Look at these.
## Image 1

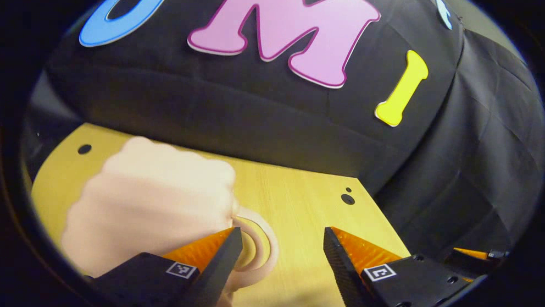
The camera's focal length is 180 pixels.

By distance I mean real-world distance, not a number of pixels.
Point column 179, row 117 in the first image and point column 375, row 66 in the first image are 40 centimeters apart.
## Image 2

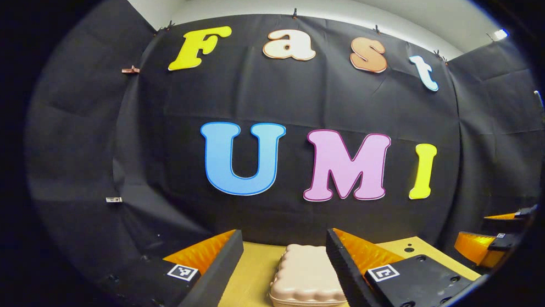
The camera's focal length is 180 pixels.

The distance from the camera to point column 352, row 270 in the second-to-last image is 7 centimeters.
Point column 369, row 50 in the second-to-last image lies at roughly 25 centimeters from the camera.
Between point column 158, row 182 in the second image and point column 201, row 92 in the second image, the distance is 43 centimeters.
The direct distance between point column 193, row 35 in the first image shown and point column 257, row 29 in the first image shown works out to 10 centimeters.
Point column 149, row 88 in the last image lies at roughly 60 centimeters from the camera.
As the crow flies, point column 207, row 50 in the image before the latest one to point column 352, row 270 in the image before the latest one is 32 centimeters.
